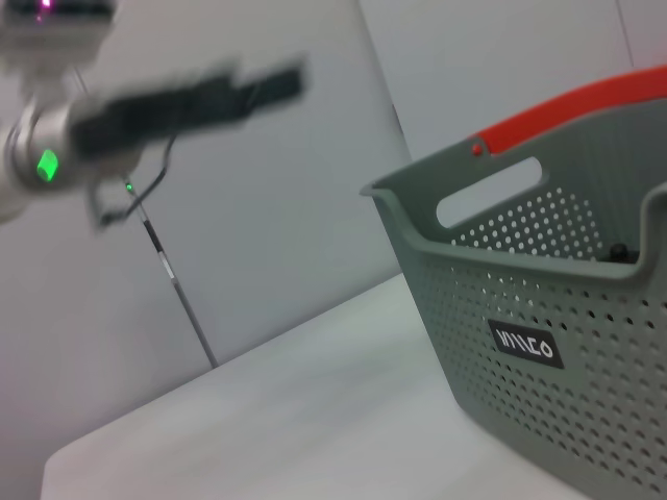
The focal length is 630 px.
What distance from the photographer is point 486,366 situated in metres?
0.408

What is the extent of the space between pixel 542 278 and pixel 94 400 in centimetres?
67.4

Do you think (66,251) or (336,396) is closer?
(336,396)

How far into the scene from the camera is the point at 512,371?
14.87 inches

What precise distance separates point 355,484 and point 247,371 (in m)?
0.327

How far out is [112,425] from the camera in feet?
2.563

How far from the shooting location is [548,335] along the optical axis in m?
0.324

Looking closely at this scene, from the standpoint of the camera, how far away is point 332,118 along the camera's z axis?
863mm

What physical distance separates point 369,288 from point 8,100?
0.515 metres

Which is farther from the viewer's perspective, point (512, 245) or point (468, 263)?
point (512, 245)

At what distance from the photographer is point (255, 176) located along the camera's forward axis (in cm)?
84.0

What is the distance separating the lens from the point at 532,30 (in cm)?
62.1

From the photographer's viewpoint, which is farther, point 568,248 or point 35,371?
point 35,371

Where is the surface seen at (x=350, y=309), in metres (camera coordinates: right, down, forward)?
(0.014, 0.077, 0.845)

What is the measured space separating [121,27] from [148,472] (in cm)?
50.7

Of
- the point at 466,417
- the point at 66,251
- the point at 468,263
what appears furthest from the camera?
the point at 66,251

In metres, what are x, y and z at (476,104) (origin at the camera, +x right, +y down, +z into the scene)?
(0.159, -0.173, 0.739)

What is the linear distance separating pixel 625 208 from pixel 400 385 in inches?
10.03

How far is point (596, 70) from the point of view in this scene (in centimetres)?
57.5

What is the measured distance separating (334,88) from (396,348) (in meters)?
0.381

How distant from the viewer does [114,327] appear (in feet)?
2.649

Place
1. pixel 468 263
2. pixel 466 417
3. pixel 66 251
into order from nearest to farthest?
pixel 468 263, pixel 466 417, pixel 66 251

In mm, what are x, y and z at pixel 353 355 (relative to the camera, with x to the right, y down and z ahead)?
(15, 114, 697)
